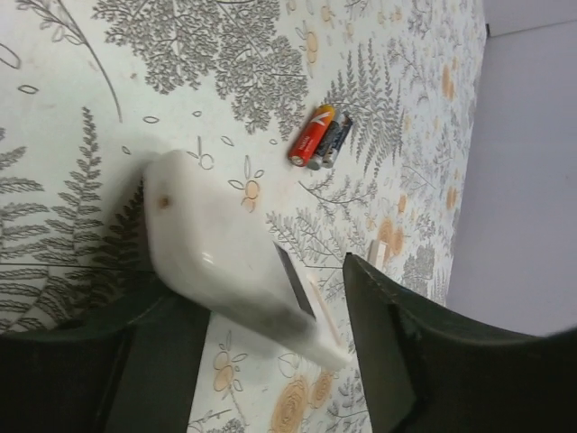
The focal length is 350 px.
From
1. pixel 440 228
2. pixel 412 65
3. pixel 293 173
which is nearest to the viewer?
pixel 293 173

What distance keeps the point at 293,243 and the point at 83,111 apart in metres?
0.13

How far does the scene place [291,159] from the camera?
192 mm

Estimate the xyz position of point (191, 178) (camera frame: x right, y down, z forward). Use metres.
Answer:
(-0.029, -0.013, 0.112)

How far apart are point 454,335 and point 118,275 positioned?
103 millimetres

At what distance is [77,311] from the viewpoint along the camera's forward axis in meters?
0.11

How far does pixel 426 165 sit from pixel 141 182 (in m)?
0.38

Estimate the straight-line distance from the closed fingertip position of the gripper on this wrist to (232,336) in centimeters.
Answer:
4.9

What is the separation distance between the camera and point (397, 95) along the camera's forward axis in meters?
0.32

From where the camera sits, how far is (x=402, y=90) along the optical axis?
1.080 feet

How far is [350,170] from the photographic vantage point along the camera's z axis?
0.840ft

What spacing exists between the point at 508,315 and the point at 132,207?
2.252ft

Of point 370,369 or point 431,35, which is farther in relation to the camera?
point 431,35

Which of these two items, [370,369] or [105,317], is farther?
[370,369]

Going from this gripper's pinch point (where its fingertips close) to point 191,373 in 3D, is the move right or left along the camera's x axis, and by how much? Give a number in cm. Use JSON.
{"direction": "left", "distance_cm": 2.8}

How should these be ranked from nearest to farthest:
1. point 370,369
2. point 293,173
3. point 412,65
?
point 370,369 → point 293,173 → point 412,65

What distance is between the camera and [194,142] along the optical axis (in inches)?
5.52

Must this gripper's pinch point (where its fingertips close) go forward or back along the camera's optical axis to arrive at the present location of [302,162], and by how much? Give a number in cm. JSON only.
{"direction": "forward", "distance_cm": 4.0}

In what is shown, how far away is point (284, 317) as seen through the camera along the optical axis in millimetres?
124

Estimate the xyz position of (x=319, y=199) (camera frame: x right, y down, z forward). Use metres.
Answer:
(0.024, -0.013, 0.224)

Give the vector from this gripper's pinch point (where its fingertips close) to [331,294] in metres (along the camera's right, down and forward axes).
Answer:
(0.037, 0.035, 0.102)

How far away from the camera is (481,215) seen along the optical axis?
66.3cm

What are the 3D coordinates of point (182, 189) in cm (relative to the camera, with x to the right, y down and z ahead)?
(-3.0, -0.9, 10.6)

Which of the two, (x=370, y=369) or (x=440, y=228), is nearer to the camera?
(x=370, y=369)

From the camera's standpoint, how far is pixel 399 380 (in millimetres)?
78

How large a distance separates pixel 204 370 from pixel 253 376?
0.129 feet

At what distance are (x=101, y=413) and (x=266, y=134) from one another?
0.14m
